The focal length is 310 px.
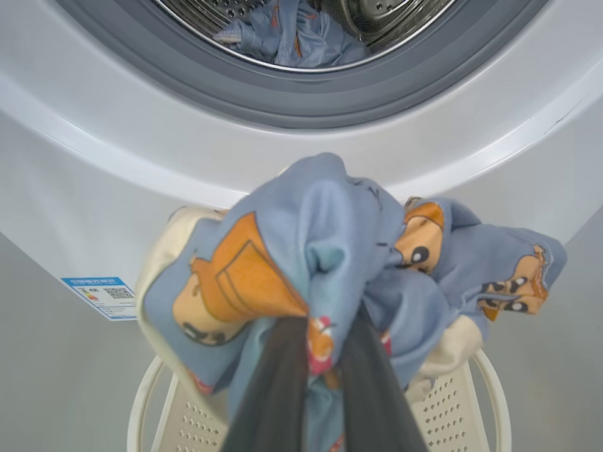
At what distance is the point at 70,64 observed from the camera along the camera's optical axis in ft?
0.616

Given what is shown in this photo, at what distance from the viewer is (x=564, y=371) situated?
1.182 ft

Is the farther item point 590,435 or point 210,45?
point 590,435

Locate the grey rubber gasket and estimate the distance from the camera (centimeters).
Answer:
(333, 107), 21.3 centimeters

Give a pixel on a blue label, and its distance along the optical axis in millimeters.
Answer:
(103, 296), 369 millimeters

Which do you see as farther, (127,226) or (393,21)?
(393,21)

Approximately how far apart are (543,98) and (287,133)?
0.617ft

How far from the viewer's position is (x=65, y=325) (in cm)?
45.6

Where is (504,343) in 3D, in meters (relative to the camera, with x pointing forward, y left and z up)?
(0.390, -0.274, -0.160)

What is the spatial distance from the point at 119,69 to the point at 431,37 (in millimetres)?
204

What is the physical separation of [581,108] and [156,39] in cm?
28.2

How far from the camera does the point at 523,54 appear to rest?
0.182 meters

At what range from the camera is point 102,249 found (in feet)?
0.987

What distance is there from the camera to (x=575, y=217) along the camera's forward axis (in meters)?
0.287

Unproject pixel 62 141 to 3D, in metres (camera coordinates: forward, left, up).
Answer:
(0.213, 0.158, 0.056)

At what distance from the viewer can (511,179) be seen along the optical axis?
0.793 feet

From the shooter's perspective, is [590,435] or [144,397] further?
[590,435]

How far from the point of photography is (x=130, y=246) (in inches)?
11.72

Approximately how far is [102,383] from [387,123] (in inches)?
18.33
